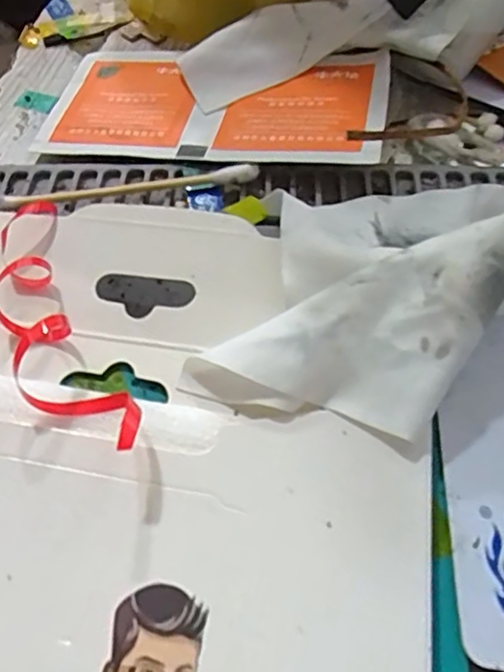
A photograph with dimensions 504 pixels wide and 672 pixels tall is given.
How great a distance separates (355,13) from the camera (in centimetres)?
17.1

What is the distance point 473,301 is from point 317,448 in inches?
1.53

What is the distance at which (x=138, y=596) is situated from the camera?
101 mm

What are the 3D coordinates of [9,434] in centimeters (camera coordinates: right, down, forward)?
(-4.5, 1.8, 11.5)

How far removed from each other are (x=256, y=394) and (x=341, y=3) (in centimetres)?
12.5

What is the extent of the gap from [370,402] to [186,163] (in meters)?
0.083

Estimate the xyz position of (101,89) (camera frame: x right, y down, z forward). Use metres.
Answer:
(-0.046, -0.076, 0.182)

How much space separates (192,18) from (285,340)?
0.482 feet

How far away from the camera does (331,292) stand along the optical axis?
0.120 m

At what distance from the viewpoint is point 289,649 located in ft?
0.316

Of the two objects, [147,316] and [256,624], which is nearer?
[256,624]

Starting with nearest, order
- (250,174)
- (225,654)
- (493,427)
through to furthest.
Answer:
(225,654)
(493,427)
(250,174)

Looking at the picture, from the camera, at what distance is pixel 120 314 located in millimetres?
130

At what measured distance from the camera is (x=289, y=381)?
114 mm

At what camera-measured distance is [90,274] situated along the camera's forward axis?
0.134m

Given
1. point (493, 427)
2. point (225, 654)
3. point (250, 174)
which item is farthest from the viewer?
point (250, 174)

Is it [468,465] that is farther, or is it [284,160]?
[284,160]

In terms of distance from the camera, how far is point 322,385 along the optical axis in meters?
0.116

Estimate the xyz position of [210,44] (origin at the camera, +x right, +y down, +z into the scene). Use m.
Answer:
(-0.012, -0.088, 0.178)

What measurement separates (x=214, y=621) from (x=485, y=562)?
0.147 ft

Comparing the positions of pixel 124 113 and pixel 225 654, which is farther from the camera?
pixel 124 113

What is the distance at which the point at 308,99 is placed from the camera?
167 millimetres
